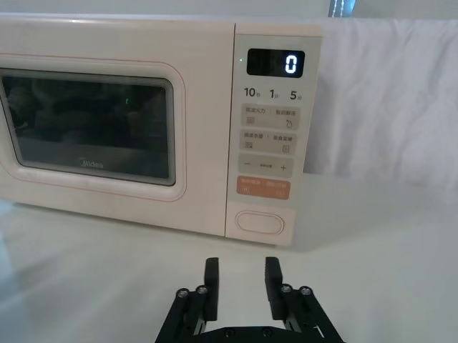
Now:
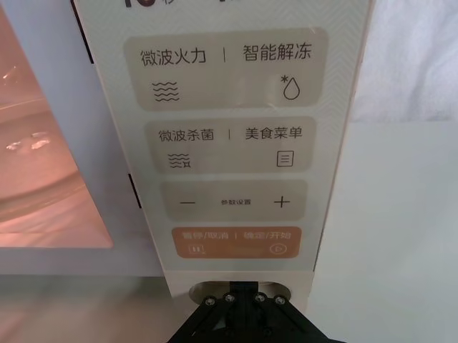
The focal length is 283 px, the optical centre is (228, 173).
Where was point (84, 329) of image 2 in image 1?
[173, 239]
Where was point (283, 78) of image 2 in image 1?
[287, 120]
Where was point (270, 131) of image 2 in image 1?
[281, 137]
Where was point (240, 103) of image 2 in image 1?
[272, 126]
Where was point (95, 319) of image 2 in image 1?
[178, 237]
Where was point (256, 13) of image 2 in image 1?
[281, 101]
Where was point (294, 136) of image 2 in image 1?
[289, 140]
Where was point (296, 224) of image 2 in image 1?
[288, 179]
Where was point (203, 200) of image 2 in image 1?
[253, 163]
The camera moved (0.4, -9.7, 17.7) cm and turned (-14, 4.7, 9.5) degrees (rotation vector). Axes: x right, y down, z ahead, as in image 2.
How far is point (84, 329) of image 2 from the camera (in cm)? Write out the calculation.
Match in image 1: (173, 239)
Lens distortion: small
Without the rotation = (173, 239) rotated by (14, -4.7, -9.5) degrees = (156, 179)
Parallax in y = 179 - 329 = -150 px
Pixels from centre = 179 - 173 = 6 px
Depth = (focal length * move down - pixels from centre * move ahead) / parallax = (283 * (-9.7) - 6 * 17.7) / (-150) = (-2745.1 - 106.2) / (-150) = -2851.3 / (-150) = 19.0 cm
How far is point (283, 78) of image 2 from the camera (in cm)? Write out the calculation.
Match in image 1: (287, 120)
Lens distortion: small
Without the rotation = (287, 120) rotated by (14, -4.7, -9.5) degrees = (251, 37)
Parallax in y = 37 - 78 = -41 px
Pixels from centre = 37 - 173 = -136 px
Depth = (focal length * move down - pixels from centre * move ahead) / parallax = (283 * (-9.7) - (-136) * 17.7) / (-41) = (-2745.1 - (-2407.2)) / (-41) = -337.9 / (-41) = 8.2 cm
